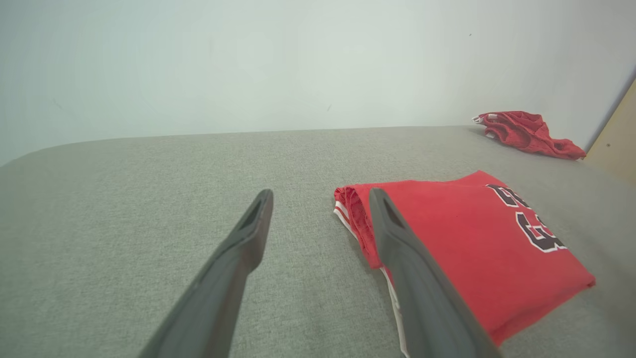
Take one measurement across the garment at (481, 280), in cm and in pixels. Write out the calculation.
Physical size ≈ 14.4 cm
Endpoints: (433, 181), (509, 336)
Apparent size = √((509 − 433)² + (336 − 181)²) = 173 px
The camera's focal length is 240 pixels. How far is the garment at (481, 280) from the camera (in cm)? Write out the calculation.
Depth = focal length × physical size / apparent size = 240 × 14.4 / 173 = 20.0 cm
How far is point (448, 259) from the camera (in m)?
0.188
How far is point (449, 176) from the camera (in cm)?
34.3
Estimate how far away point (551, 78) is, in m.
0.780
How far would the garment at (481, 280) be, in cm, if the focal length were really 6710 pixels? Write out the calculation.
Depth = focal length × physical size / apparent size = 6710 × 14.4 / 173 = 558.5 cm
